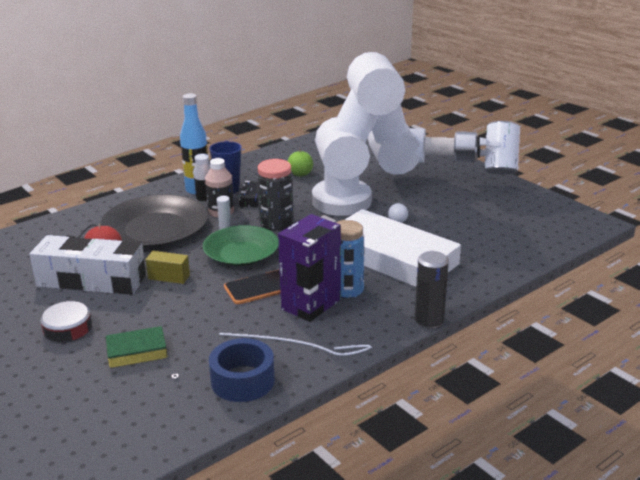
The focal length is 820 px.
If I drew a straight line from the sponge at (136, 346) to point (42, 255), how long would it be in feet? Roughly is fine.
around 1 ft
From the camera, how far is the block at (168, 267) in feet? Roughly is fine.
around 5 ft
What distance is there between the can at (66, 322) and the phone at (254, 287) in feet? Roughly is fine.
around 1 ft
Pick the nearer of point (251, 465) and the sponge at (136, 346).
the sponge at (136, 346)
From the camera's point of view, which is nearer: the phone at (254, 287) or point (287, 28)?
the phone at (254, 287)
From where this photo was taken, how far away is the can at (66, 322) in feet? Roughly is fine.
around 5 ft
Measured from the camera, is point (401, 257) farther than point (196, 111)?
nope
